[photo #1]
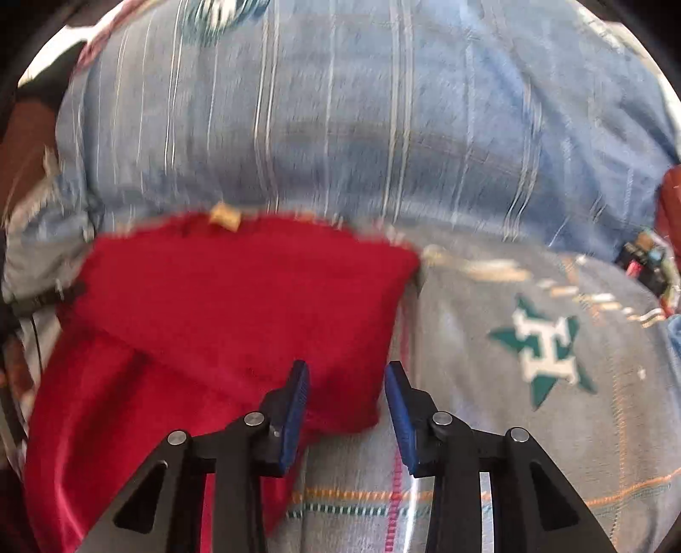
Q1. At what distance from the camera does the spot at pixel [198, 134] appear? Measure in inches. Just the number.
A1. 10.1

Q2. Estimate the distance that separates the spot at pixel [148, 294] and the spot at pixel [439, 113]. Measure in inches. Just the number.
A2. 12.8

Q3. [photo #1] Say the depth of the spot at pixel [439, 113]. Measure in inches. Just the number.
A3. 8.4

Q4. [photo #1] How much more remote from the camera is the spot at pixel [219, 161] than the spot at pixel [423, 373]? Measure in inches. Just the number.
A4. 4.8

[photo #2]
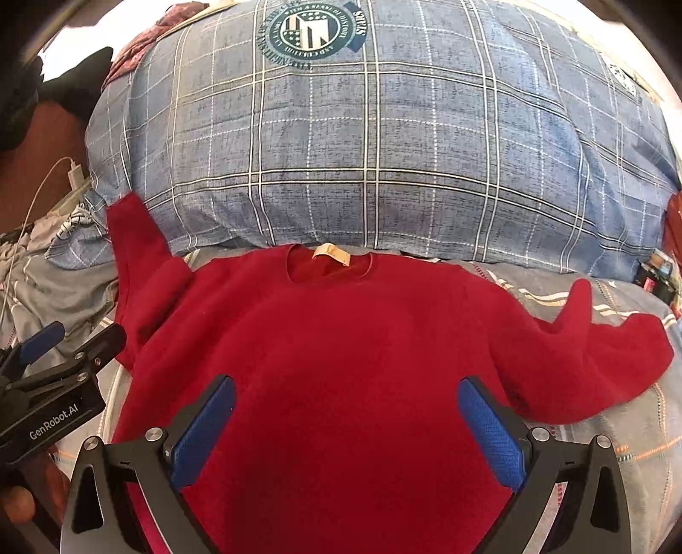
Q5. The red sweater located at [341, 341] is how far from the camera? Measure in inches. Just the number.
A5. 7.5

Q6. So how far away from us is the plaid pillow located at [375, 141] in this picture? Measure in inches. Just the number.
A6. 10.9

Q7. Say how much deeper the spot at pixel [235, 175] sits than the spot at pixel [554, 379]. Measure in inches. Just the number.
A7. 7.0

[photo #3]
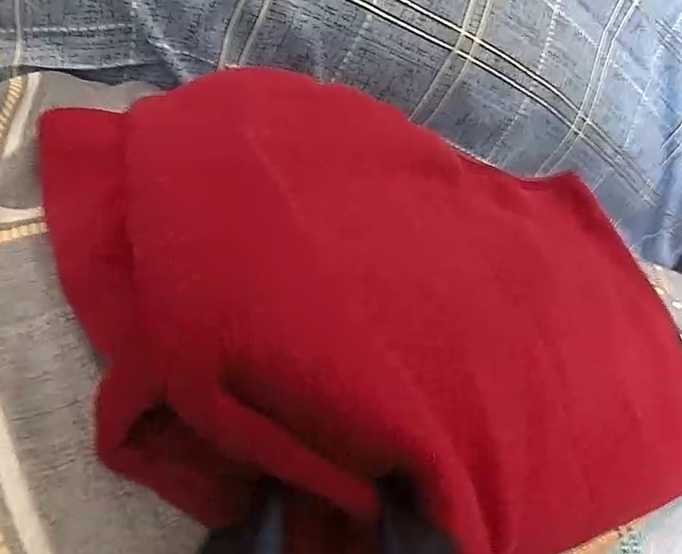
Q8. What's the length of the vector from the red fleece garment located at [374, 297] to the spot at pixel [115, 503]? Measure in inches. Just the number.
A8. 3.6

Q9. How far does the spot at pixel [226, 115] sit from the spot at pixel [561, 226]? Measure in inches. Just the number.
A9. 9.3

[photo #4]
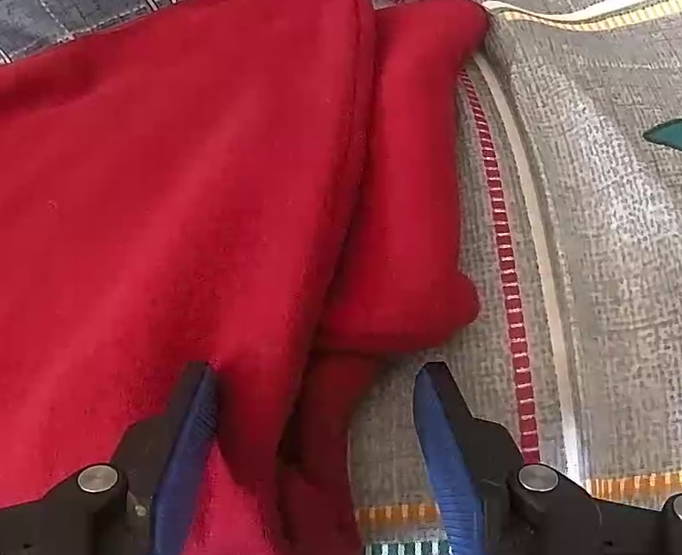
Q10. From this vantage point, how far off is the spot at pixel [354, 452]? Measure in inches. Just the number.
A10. 5.1

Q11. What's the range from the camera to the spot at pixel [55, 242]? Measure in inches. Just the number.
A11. 6.3

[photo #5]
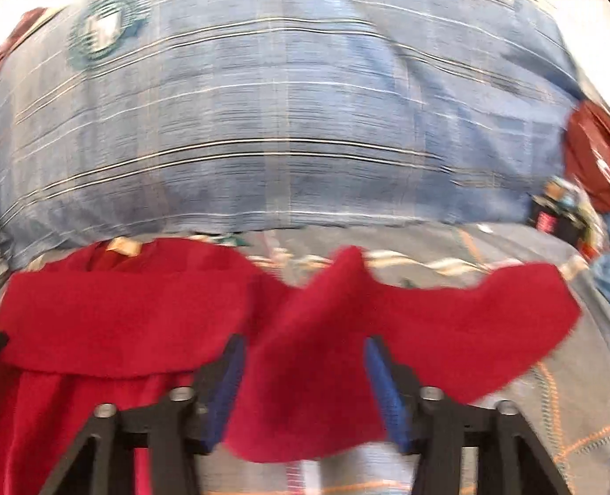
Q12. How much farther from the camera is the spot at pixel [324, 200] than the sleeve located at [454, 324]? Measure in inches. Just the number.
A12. 5.9

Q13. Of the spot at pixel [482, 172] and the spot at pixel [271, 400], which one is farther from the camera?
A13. spot at pixel [482, 172]

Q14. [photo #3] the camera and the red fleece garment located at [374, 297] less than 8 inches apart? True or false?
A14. true

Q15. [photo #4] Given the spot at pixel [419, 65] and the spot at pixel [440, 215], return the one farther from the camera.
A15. spot at pixel [419, 65]

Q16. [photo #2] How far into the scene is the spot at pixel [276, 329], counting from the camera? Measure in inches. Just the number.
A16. 7.9

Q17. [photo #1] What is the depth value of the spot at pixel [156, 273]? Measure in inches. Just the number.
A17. 7.1

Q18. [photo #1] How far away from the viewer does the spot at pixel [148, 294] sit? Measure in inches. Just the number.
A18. 6.5

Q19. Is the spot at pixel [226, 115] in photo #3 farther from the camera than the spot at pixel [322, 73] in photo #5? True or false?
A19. false

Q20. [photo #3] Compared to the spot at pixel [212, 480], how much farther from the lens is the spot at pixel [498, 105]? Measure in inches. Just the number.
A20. 10.1

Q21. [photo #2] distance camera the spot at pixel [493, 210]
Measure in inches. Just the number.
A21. 11.4

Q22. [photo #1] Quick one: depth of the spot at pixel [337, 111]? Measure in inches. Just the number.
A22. 9.2

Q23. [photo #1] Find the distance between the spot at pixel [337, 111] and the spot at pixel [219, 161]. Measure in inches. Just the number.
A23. 6.3

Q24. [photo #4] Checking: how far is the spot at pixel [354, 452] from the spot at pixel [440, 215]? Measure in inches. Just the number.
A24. 2.5

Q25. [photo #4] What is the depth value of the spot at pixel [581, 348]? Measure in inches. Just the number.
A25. 4.9

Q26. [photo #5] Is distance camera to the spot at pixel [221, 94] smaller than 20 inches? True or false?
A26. true

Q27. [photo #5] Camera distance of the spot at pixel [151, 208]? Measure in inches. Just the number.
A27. 12.4

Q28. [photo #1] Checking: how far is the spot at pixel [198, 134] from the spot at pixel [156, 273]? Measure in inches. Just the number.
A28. 8.3

